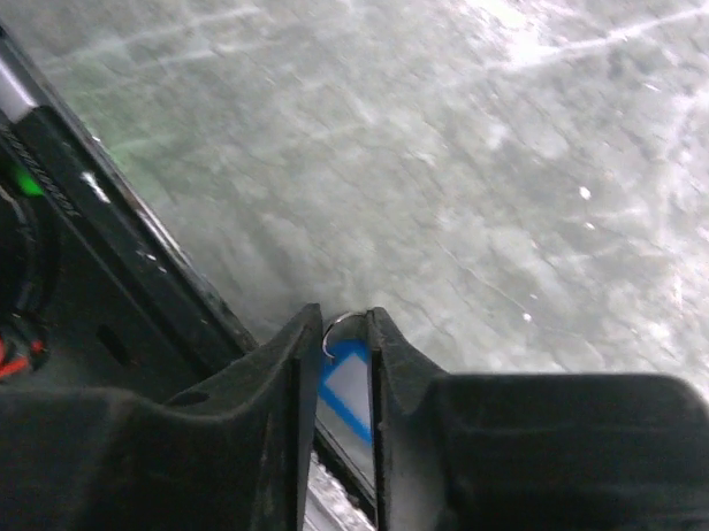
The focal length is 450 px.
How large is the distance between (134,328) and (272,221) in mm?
56

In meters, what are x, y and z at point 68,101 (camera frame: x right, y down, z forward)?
(-0.089, -0.051, 0.140)

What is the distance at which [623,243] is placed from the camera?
14.6 cm

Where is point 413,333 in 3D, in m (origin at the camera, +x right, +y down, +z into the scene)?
(0.020, 0.023, 0.155)

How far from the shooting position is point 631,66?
134 millimetres

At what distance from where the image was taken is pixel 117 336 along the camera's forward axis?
146 millimetres

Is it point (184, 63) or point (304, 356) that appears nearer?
point (304, 356)

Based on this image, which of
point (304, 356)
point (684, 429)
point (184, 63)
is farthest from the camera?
point (184, 63)

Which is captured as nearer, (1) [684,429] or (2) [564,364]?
(1) [684,429]

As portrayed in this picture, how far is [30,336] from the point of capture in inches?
5.67

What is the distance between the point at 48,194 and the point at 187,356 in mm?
65

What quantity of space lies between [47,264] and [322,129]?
0.093 meters

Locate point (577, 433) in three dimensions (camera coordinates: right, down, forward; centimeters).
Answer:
(1.9, 1.4, 3.8)

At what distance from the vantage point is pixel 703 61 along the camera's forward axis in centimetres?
13.4

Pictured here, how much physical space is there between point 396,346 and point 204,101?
9.5cm

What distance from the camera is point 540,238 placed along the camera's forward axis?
147 millimetres

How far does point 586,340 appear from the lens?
0.154m

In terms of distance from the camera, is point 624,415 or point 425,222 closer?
point 624,415

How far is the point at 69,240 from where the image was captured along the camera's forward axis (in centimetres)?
13.8

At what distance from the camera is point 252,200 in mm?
146

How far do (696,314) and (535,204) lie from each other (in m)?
0.070

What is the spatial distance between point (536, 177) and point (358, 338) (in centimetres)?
7.9

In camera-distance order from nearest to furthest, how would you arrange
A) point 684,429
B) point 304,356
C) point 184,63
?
point 684,429
point 304,356
point 184,63
